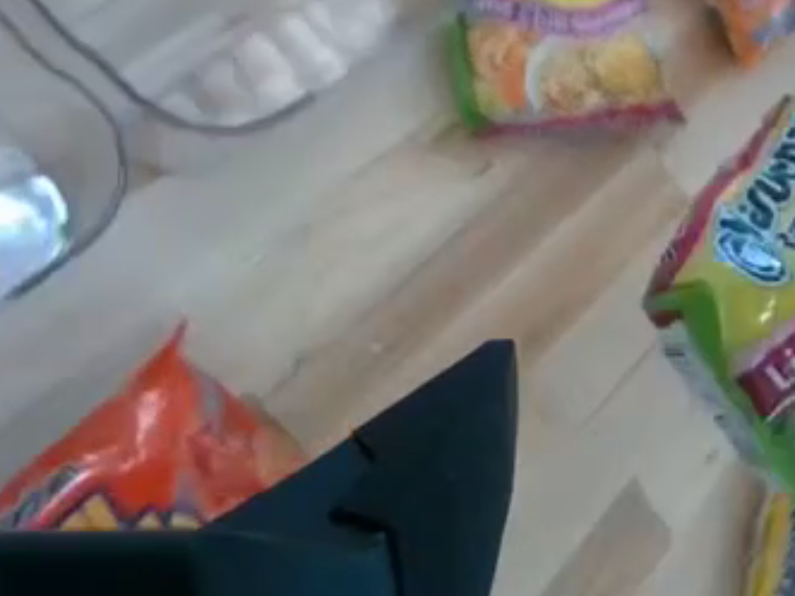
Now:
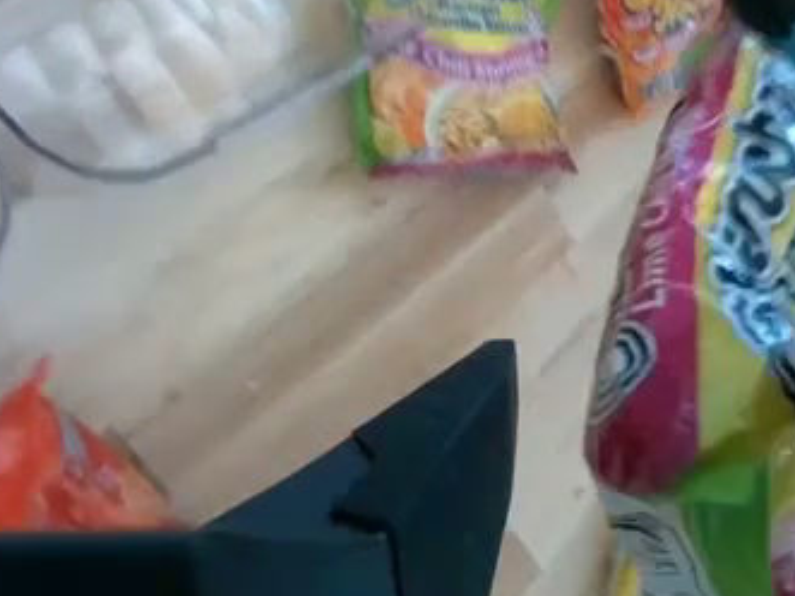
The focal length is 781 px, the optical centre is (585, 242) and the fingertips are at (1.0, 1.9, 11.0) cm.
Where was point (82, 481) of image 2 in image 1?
[220, 439]
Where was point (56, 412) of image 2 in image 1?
[194, 375]
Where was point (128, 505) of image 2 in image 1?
[264, 462]
